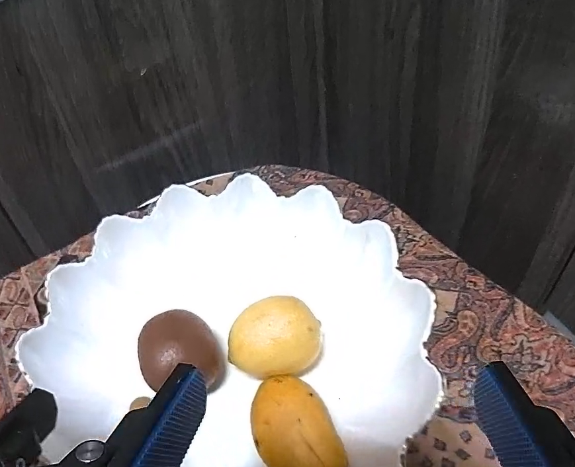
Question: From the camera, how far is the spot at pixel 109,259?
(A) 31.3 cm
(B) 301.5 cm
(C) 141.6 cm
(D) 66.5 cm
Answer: (A)

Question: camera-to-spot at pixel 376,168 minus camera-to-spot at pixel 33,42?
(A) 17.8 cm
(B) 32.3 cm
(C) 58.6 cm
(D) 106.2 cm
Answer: (A)

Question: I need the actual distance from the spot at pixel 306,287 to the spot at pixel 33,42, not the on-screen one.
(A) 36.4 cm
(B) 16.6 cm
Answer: (A)

